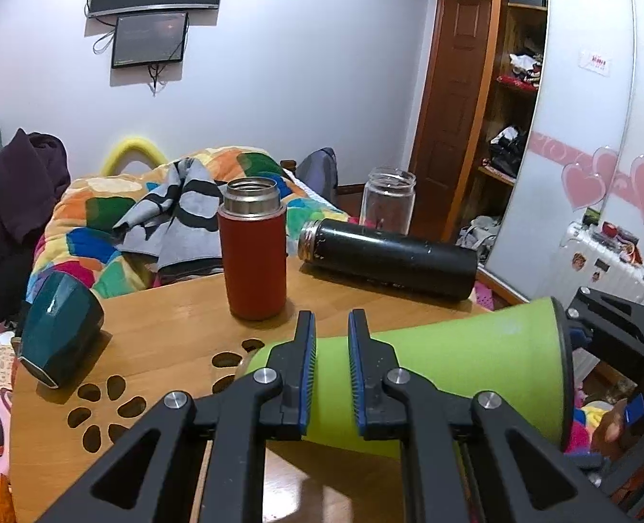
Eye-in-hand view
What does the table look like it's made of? It appears to be made of light brown wood or a wood-look board.
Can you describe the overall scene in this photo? A wooden table holding several bottles, cups and a jar stands in a lived-in room, with a black gripper reaching in from the lower right. Behind it are a colourful patterned blanket with clothing on top, a pale wall with dark screens, and open shelves beside a wooden door.
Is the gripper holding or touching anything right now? Its open jaws are at a light green tumbler lying on its side, but it's not clear whether they are touching it.
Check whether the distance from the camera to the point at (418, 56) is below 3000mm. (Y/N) Y
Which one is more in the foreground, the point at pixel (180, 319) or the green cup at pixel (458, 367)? It's the green cup.
